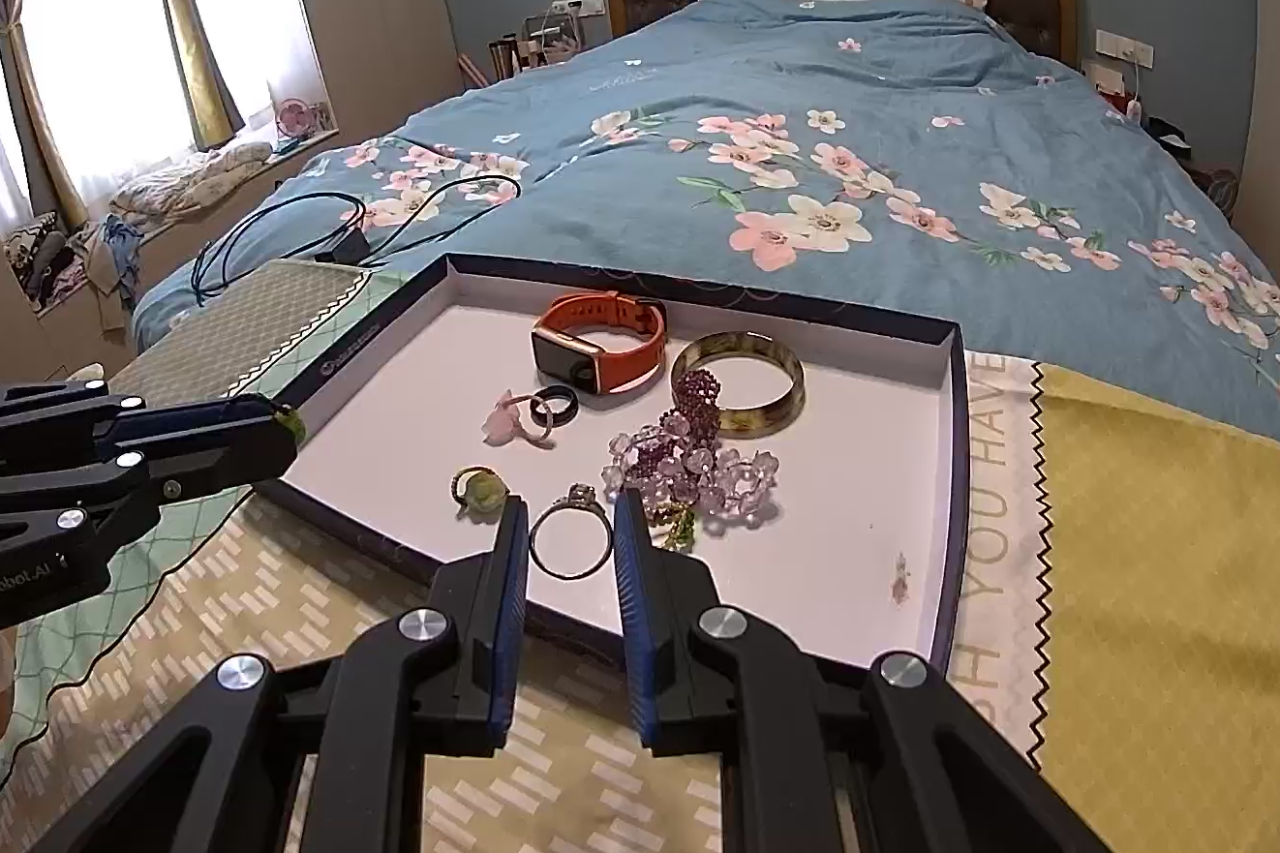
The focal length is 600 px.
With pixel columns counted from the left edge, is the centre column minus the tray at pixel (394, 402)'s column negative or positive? Positive.
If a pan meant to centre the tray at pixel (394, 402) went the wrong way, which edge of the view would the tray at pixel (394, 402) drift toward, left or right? Left.
